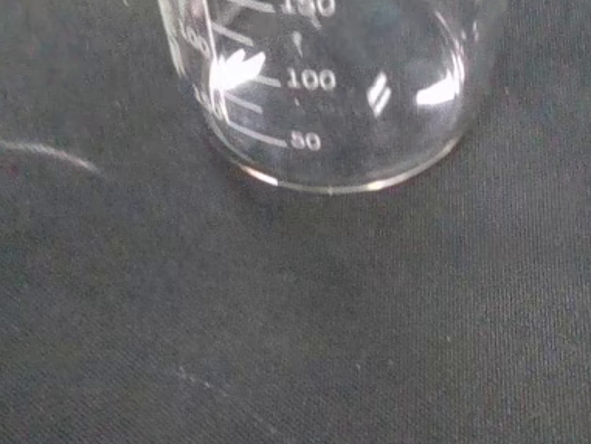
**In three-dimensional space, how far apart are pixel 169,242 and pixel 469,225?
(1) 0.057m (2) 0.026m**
(1) 0.057m

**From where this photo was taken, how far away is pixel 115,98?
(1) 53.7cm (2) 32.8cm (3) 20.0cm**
(3) 20.0cm

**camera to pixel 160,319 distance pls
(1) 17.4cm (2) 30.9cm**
(1) 17.4cm

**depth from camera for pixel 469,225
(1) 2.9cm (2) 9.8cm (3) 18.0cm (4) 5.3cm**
(3) 18.0cm

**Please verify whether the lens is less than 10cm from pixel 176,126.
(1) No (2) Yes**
(1) No

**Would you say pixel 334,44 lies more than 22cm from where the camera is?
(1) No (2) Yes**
(1) No

